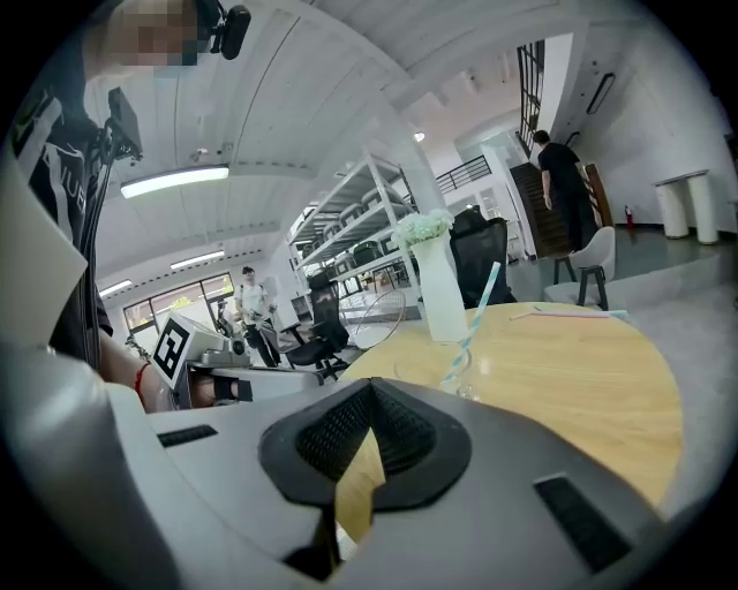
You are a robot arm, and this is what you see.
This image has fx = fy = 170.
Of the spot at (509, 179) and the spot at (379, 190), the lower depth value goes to the spot at (379, 190).
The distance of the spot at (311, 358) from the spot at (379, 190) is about 149 cm.
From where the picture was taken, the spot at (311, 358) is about 140 cm away.
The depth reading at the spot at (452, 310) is 36 cm.
